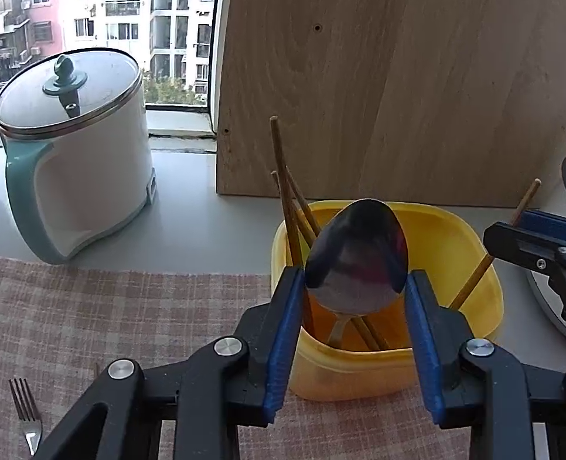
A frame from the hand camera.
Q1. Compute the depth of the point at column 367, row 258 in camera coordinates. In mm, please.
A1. 107 mm.

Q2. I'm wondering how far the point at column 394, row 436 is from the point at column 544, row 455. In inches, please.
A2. 6.6 in.

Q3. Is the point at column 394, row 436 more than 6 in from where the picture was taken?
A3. Yes.

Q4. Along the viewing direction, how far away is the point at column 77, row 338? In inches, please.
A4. 11.4 in.

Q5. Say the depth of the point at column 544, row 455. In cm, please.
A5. 23.8 cm.

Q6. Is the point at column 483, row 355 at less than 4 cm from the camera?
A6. No.

